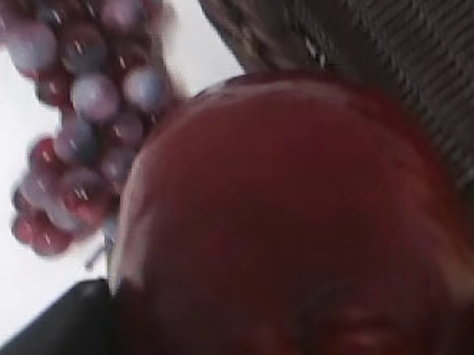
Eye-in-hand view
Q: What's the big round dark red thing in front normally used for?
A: It looks like a fruit, so it's normally for eating.
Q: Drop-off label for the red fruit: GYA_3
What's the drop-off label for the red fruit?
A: The drop-off label for the red fruit is GYA_3.
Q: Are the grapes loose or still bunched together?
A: The grapes are still bunched together.
Q: In this picture, how far from the camera is the apple at x=298, y=298, in cm? Leave out the unit.
A: 9
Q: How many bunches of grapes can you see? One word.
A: One
